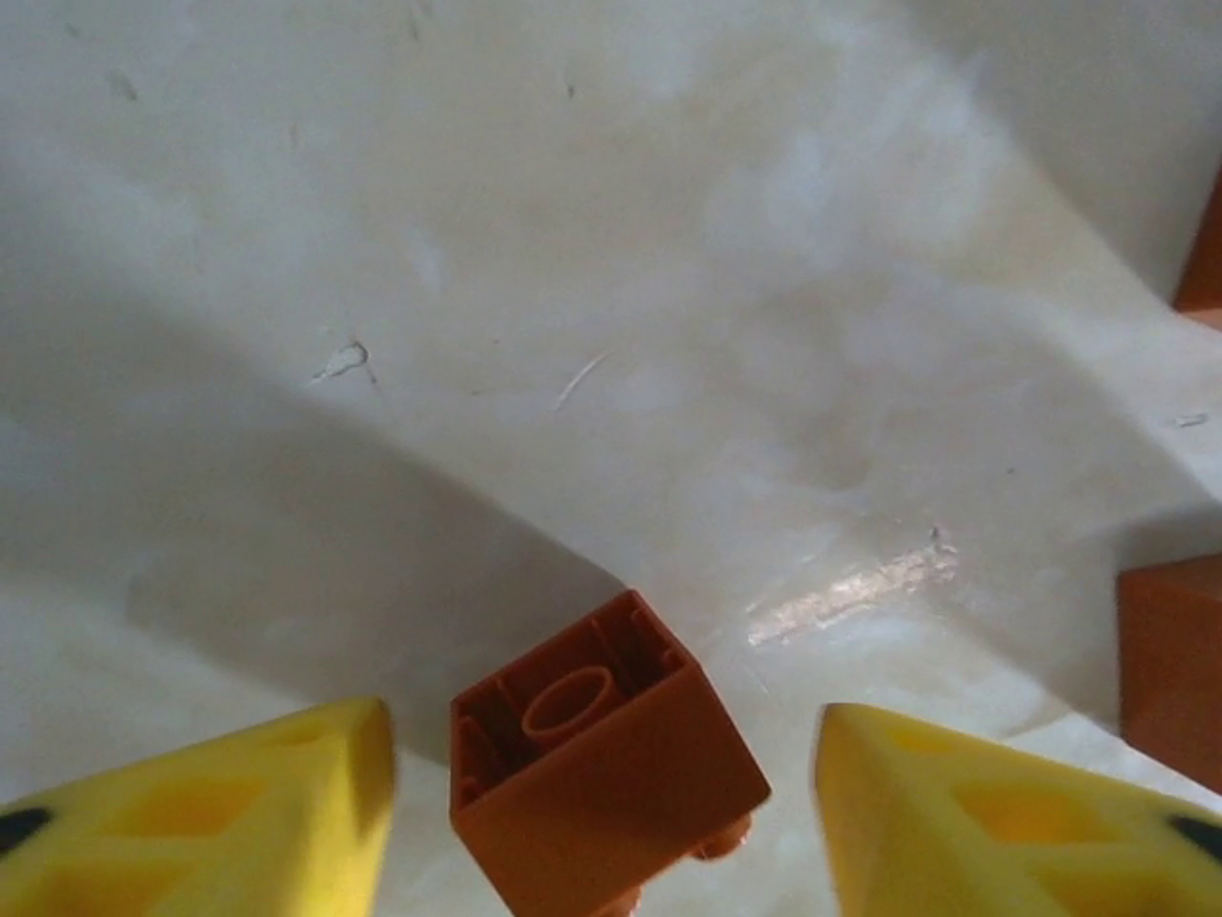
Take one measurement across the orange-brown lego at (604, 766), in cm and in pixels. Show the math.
Real size: about 3.1 cm
Opposite edges: (470, 850), (716, 697)
Size in the image = sqrt((716 - 470)^2 + (850 - 697)^2) = 290 px
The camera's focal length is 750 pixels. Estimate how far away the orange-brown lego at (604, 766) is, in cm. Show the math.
Distance from the camera = focal length * real size / size in the image = 750 * 3.1 / 290 = 8.0 cm
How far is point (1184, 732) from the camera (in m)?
0.119
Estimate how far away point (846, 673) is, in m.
0.120
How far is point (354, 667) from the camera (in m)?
0.106
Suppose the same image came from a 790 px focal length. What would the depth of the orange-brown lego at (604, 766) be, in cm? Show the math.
Distance from the camera = focal length * real size / size in the image = 790 * 3.1 / 290 = 8.4 cm
